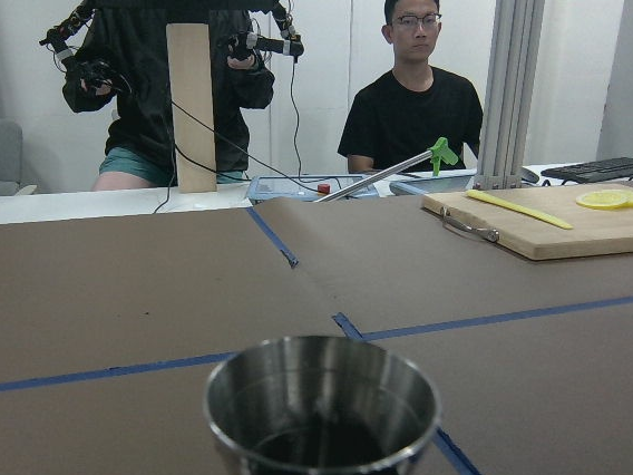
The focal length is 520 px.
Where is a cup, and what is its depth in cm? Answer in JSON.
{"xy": [322, 423], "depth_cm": 16.1}
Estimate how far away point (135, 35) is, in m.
1.54
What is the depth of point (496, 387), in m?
0.31
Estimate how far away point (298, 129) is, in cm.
268.8
